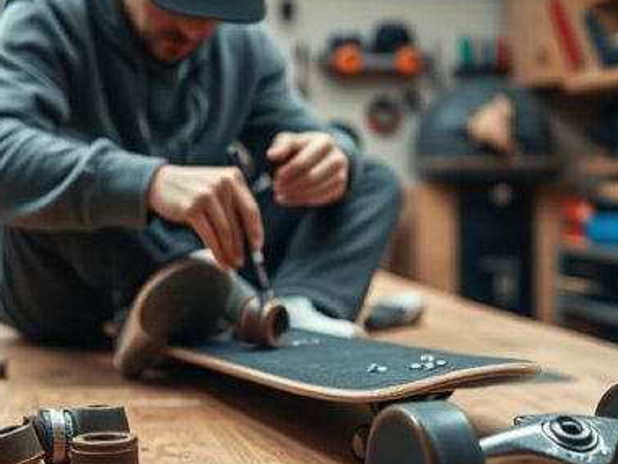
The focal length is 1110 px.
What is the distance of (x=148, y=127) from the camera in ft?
6.54

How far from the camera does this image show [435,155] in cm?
450

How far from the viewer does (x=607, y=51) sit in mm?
4319

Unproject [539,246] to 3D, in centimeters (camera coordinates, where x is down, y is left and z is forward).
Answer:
(6, -97, 472)

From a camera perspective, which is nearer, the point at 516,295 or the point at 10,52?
the point at 10,52

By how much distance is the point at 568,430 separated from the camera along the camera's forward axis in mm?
870

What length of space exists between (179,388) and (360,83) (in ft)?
11.5

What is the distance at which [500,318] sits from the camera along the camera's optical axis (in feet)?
7.76

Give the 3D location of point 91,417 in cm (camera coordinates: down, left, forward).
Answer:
(20, 24, 121)

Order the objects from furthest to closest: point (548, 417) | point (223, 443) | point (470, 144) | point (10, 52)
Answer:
point (470, 144), point (10, 52), point (223, 443), point (548, 417)

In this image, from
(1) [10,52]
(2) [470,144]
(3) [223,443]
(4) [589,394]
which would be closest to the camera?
(3) [223,443]

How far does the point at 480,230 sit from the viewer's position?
182 inches

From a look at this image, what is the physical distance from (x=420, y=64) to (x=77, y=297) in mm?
3195

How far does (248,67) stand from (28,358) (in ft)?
2.27

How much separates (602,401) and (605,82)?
11.5ft

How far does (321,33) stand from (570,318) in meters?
1.65

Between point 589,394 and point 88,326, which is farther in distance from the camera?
point 88,326

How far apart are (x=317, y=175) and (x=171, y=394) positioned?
16.7 inches

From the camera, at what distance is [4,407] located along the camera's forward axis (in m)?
1.43

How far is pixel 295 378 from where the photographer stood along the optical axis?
129 cm

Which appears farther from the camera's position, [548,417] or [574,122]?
[574,122]

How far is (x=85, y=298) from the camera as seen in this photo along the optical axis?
1943 millimetres

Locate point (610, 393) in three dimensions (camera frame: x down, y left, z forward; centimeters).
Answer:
(14, -26, 97)
